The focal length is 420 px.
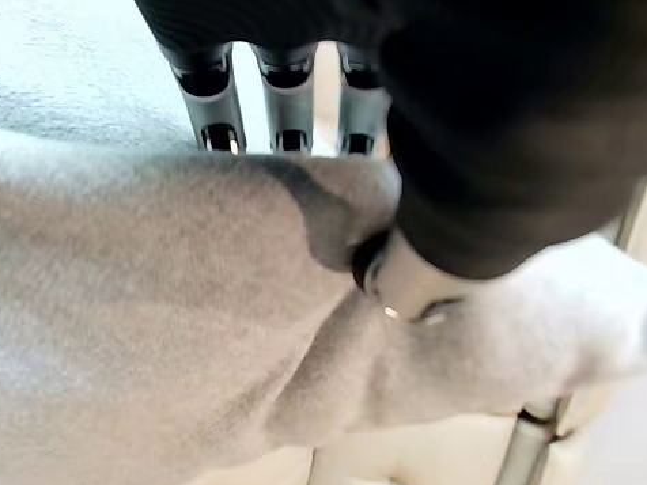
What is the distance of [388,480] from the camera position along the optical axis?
35.62 inches

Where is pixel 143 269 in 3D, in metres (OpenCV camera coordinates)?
(-0.054, 0.008, 0.134)

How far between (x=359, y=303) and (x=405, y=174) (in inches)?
2.52

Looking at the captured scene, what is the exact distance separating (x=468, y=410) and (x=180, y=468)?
101mm

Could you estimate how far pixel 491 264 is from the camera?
0.083 m

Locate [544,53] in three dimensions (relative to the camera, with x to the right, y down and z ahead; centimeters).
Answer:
(2.6, -2.2, 4.9)

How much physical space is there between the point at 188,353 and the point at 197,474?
0.050 meters

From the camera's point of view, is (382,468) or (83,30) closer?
(83,30)

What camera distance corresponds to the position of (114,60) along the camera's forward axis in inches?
6.86

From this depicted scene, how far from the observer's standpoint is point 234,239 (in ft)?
0.423

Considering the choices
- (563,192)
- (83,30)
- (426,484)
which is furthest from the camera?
(426,484)

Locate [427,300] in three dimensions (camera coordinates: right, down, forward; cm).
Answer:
(2.7, 1.5, 10.9)

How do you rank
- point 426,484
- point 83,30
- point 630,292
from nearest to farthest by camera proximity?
1. point 630,292
2. point 83,30
3. point 426,484

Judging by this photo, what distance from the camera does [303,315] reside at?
137mm

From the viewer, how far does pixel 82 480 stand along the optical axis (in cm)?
15.3

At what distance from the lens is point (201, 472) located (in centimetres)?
15.6

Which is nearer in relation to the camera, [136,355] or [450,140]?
[450,140]

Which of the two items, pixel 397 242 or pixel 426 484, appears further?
pixel 426 484

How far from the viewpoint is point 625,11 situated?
0.043 m

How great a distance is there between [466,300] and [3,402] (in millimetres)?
148

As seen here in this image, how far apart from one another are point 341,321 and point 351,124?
0.221ft

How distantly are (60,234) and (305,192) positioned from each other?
0.237 ft

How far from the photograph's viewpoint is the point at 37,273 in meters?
0.136
